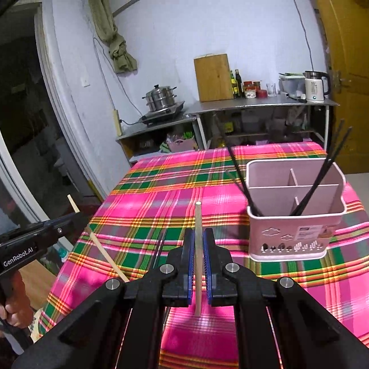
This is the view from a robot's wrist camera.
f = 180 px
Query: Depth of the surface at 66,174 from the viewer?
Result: 2248 millimeters
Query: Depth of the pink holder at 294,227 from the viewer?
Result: 197 millimeters
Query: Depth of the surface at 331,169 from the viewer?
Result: 204 millimeters
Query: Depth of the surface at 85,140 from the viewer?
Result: 1189 millimeters
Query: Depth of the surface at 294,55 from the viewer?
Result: 1015 millimeters
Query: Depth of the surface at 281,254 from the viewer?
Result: 241 millimeters
